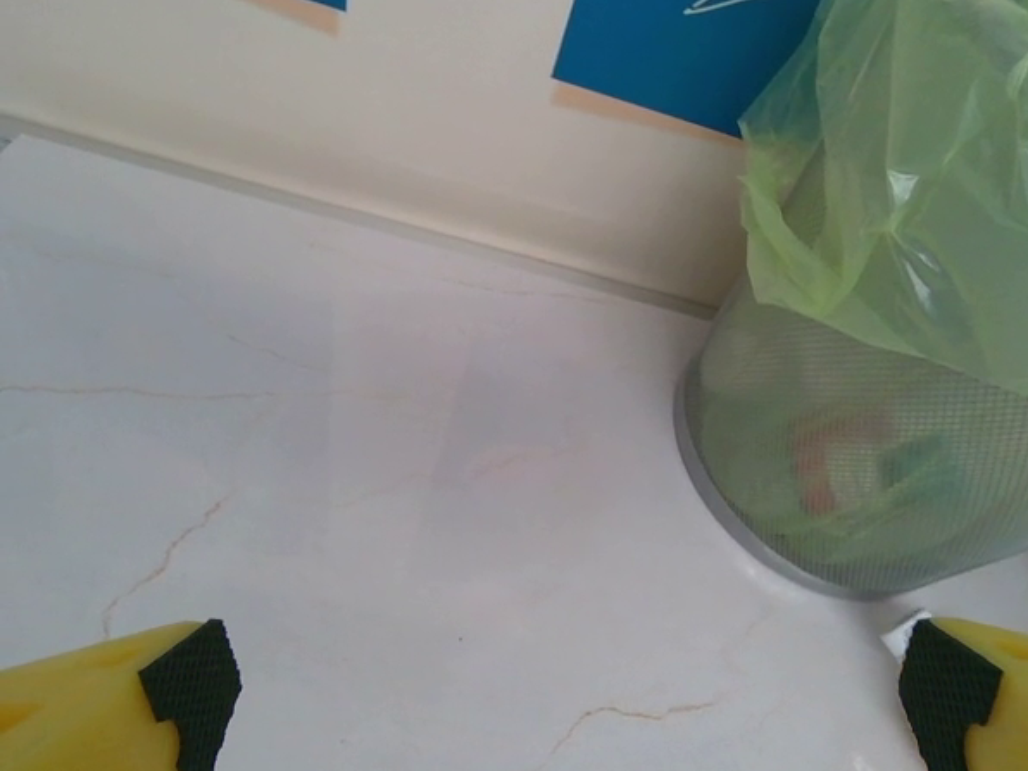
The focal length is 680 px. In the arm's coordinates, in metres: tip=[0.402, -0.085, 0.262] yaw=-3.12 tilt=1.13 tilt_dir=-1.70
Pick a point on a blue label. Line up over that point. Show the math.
Blue label: pixel (683, 54)
Going straight down, the gripper lands: below the picture
Error right in the picture: about 0.097 m
Error up in the picture: about 0.372 m
Picture right, in the arm's axes = (cos(yaw), sin(yaw)) = (cos(-3.12), sin(-3.12)) = (-1.000, -0.022)
Picture up, in the arm's axes = (-sin(yaw), cos(yaw)) = (0.022, -1.000)
Move = error right * picture right + error up * picture up = 0.097 * (-1.000, -0.022) + 0.372 * (0.022, -1.000) = (-0.089, -0.374) m
New position = tip + move = (0.402, -0.085) + (-0.089, -0.374) = (0.313, -0.459) m
Distance to move = sqrt((-0.089)^2 + (-0.374)^2) = 0.384 m
Already lined up (within 0.02 m)? 0.384 >= 0.02, so no
